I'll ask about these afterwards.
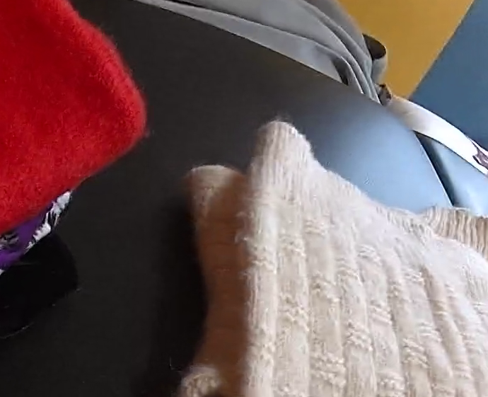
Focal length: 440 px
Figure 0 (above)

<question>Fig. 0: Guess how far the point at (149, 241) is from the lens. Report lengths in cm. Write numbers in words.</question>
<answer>Twenty-one centimetres</answer>
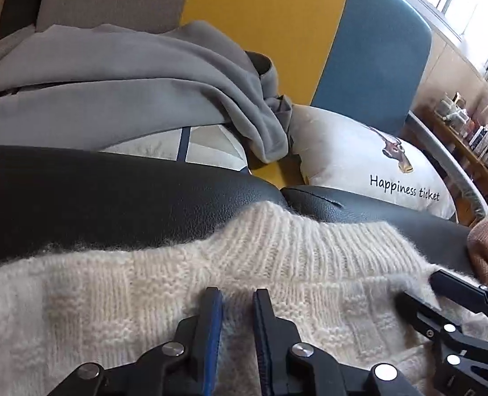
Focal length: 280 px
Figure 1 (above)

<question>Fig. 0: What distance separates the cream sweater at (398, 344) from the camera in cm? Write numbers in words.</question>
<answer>Eighteen centimetres</answer>
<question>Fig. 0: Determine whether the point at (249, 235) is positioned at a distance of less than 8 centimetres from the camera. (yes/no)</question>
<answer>No</answer>
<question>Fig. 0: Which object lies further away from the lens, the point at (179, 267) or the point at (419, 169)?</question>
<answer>The point at (419, 169)</answer>
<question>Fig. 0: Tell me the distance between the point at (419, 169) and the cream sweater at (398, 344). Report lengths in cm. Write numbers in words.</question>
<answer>Thirty-two centimetres</answer>
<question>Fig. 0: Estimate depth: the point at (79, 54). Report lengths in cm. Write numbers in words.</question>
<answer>Twelve centimetres</answer>
